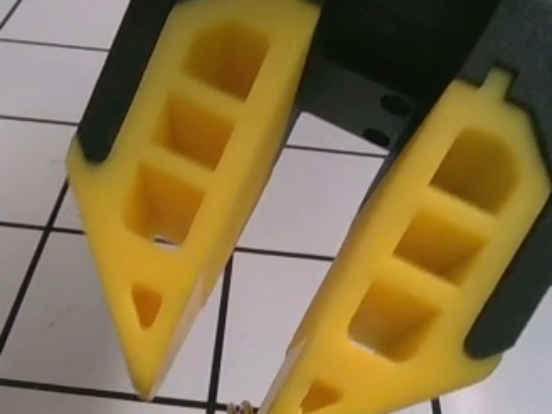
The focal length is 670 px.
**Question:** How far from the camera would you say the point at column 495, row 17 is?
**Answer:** 96 mm or so.

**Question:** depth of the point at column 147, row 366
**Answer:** Roughly 96 mm from the viewpoint.

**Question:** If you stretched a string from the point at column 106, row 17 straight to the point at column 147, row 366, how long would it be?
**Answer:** Around 501 mm, point to point.

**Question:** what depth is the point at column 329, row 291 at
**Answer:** 99 mm, roughly.

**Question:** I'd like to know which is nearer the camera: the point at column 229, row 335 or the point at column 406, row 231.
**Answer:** Closer: the point at column 406, row 231

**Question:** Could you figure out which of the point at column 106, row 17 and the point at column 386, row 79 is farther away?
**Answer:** The farther one is the point at column 106, row 17.

